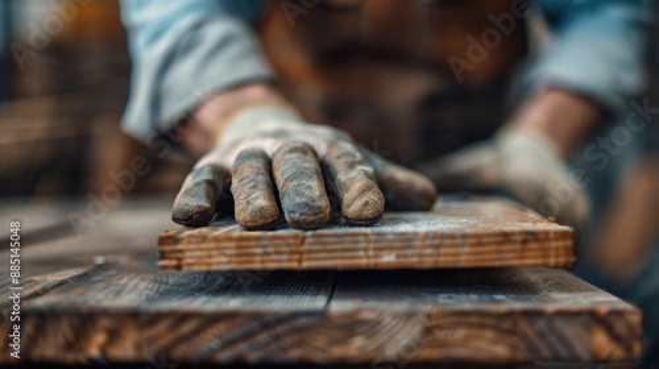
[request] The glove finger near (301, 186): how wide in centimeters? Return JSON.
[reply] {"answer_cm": 2.3}
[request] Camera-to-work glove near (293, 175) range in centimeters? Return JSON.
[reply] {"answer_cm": 48.4}
